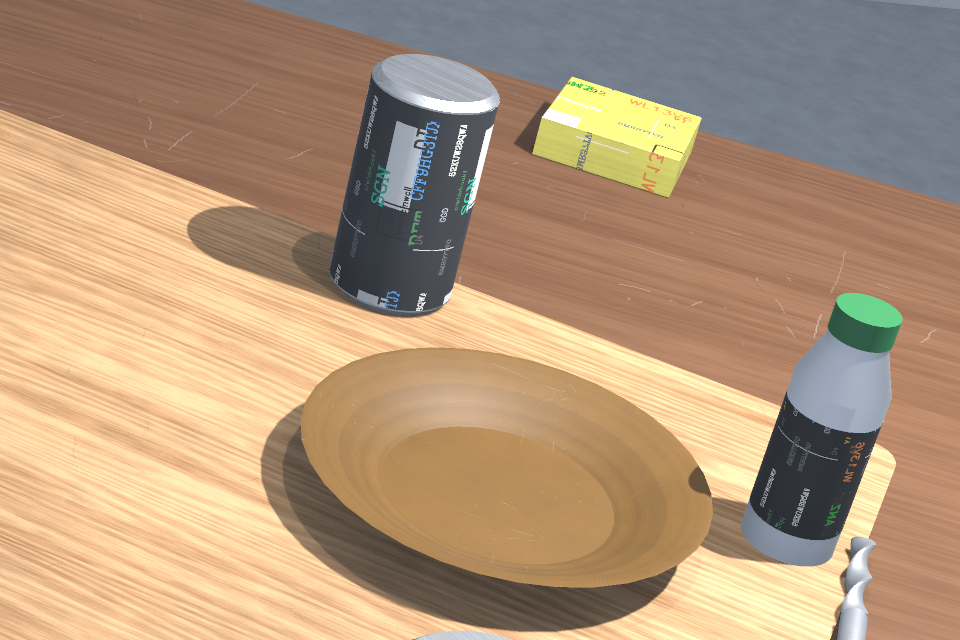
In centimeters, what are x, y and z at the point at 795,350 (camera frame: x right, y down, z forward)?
(17.5, 1.7, 111.6)

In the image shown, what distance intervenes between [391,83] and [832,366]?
26.6 centimetres

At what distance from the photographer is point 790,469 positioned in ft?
2.958

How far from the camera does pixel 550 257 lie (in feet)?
3.769

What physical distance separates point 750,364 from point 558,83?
2.966 m

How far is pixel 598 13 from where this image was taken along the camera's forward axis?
4.450m

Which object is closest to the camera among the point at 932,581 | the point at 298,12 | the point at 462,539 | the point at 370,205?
the point at 462,539

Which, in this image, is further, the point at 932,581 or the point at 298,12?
the point at 298,12

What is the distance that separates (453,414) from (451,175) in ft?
0.419

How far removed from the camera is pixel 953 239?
51.58 inches

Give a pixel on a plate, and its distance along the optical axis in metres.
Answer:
(506, 467), 0.929 metres

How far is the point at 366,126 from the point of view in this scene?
3.315ft

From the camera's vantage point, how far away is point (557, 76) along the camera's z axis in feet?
13.274

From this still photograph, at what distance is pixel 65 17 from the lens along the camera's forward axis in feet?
4.258

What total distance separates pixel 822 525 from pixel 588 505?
0.348 ft

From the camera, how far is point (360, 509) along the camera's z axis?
840mm

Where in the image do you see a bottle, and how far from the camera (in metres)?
[824,435], 0.888 metres

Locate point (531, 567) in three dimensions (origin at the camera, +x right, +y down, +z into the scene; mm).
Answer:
(22, 106, 859)

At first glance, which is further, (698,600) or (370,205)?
(370,205)
